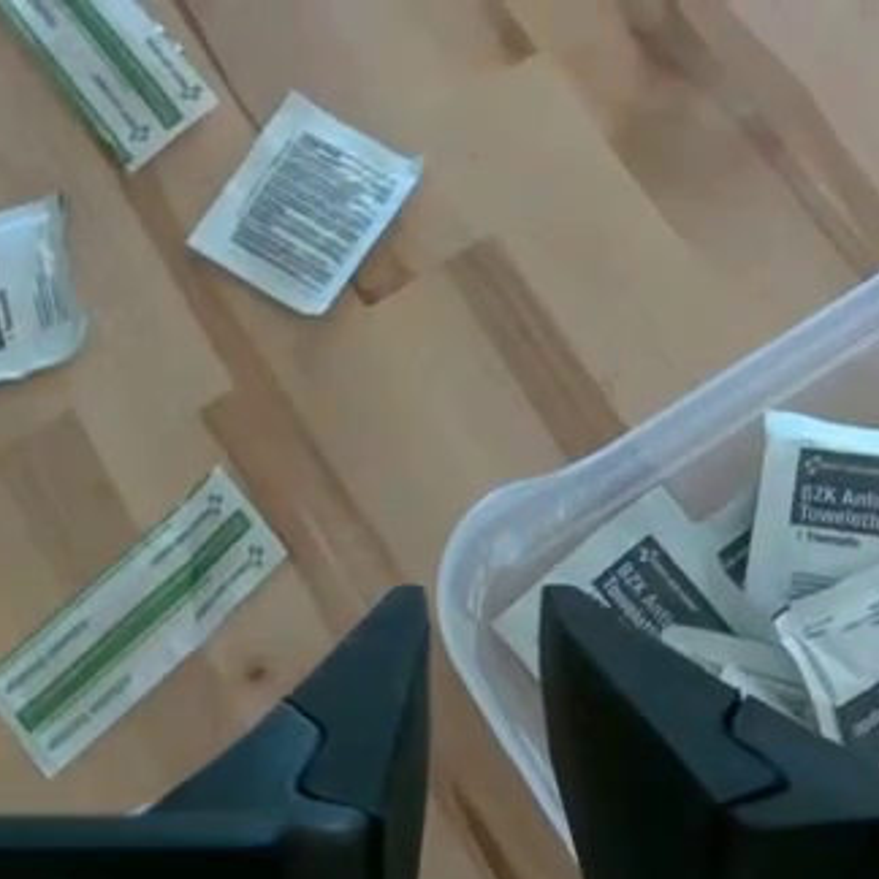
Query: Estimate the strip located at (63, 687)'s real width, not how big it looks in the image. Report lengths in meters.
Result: 0.033 meters, roughly.
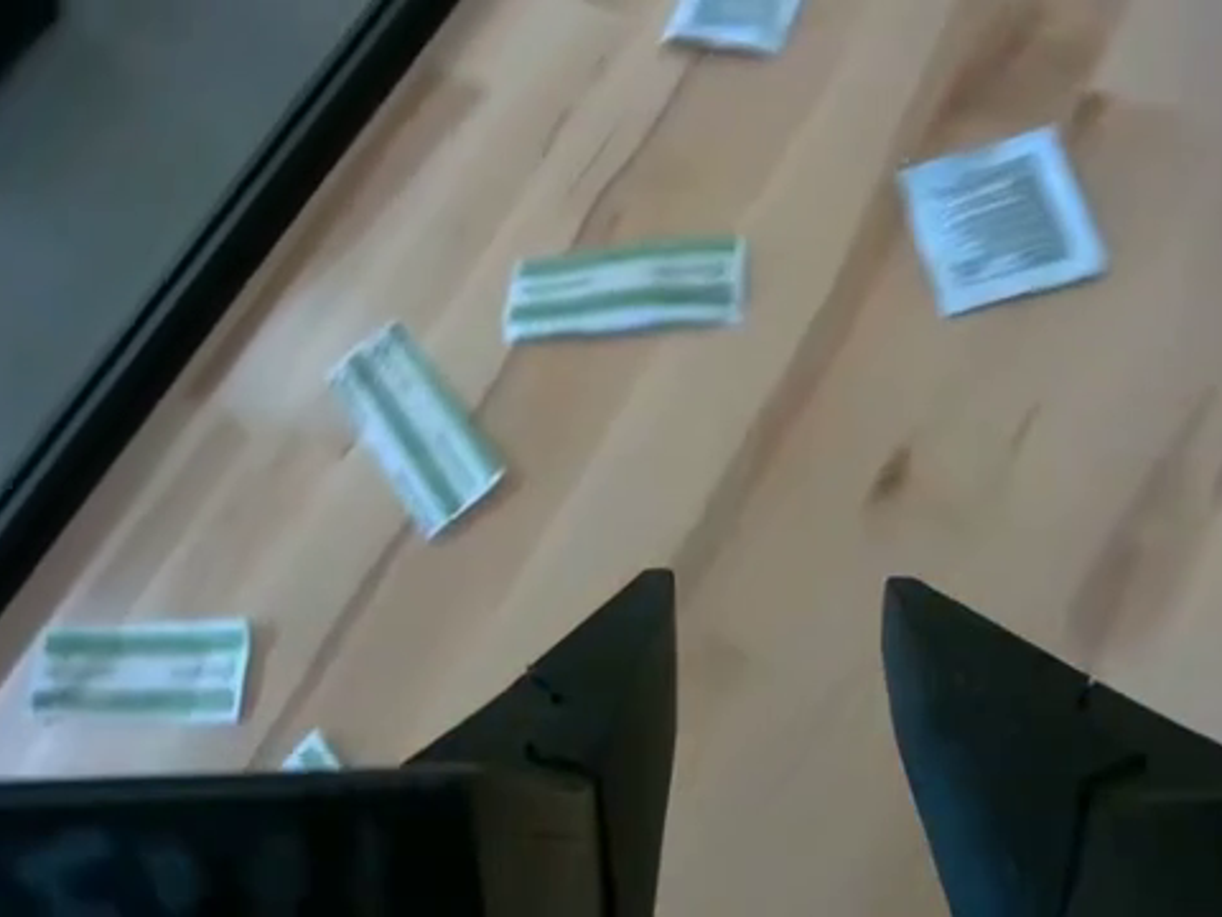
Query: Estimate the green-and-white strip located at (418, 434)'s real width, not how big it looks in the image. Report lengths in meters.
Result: 0.035 meters, roughly.
